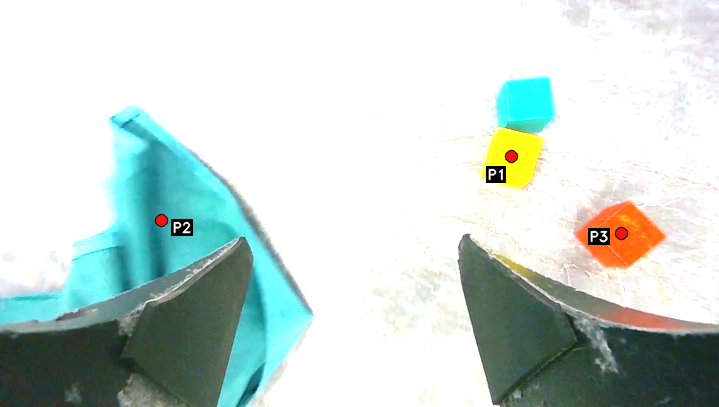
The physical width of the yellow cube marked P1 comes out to 0.026 m.
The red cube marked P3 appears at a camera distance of 0.186 m.
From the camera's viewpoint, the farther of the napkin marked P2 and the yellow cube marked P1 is the napkin.
